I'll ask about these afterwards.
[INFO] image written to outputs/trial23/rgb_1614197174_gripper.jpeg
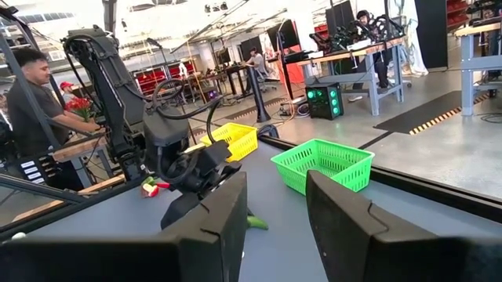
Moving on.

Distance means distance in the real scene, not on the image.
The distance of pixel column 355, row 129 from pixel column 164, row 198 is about 2.6 metres.
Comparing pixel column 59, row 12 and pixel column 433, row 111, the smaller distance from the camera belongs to pixel column 433, row 111.
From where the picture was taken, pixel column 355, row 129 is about 2.8 metres away.
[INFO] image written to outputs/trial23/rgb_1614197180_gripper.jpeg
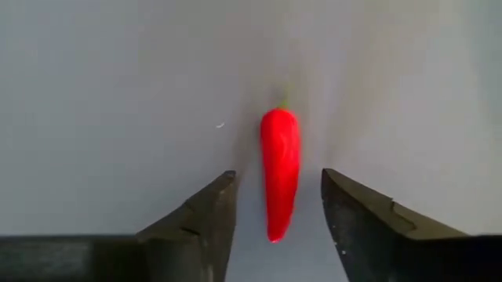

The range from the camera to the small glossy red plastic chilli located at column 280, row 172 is 0.1 metres.
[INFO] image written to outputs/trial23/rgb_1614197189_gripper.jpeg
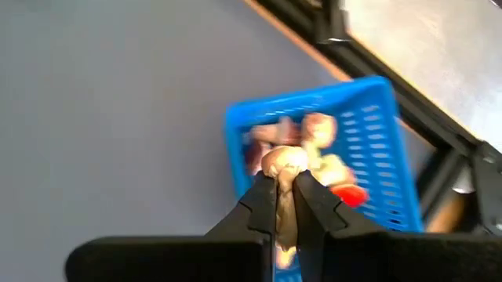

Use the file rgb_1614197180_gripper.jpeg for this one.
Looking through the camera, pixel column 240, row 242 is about 0.1 metres away.
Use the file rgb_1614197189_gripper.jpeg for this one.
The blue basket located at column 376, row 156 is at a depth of 0.2 metres.
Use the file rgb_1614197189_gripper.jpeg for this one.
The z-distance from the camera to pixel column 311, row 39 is 0.2 metres.
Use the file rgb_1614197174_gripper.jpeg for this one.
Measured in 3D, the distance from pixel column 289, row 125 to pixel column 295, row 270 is 3.4 metres.
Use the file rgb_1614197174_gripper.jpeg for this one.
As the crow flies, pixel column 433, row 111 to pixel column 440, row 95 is 0.6 metres.
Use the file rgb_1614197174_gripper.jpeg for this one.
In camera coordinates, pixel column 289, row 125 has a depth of 3.6 metres.
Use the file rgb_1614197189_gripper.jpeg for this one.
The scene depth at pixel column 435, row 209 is 0.2 metres.
